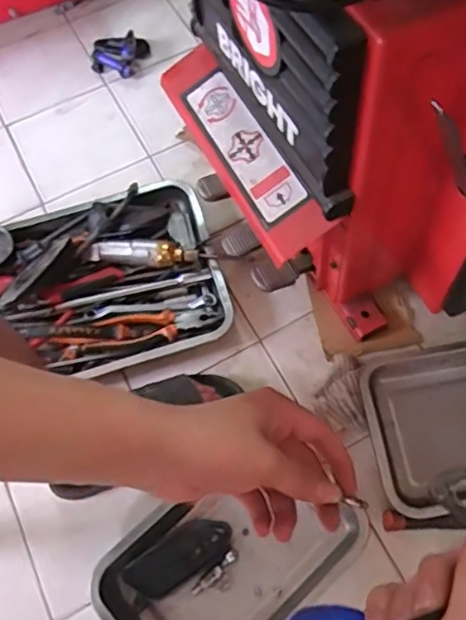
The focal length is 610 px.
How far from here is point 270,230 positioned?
0.72 m

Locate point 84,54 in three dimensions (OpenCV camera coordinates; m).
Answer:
(-0.300, -0.519, 1.240)

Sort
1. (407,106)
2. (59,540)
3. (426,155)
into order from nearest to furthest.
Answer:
(407,106) → (426,155) → (59,540)

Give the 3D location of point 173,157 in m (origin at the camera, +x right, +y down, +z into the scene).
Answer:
(-0.106, -0.275, 1.098)

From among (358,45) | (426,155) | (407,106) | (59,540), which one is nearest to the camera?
(358,45)

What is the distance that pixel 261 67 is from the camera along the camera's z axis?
0.64 m

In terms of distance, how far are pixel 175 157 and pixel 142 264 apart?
263 mm

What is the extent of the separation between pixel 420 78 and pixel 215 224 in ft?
1.79

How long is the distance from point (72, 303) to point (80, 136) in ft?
1.25

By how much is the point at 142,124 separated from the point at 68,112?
14.1cm

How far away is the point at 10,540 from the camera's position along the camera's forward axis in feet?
2.80

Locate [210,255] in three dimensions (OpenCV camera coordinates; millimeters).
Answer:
(-33, -85, 940)

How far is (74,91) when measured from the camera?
3.877 ft

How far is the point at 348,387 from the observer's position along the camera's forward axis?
33.59 inches

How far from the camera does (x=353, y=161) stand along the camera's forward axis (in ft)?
2.00

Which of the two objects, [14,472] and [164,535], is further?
[164,535]

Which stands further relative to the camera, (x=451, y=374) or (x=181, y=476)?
(x=451, y=374)

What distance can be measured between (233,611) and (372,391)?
1.090ft

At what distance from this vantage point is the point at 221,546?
0.81 meters

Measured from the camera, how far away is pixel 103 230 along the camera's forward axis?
93.9cm

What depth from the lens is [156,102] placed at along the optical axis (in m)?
1.18

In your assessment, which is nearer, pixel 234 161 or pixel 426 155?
pixel 426 155

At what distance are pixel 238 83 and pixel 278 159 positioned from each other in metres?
0.11
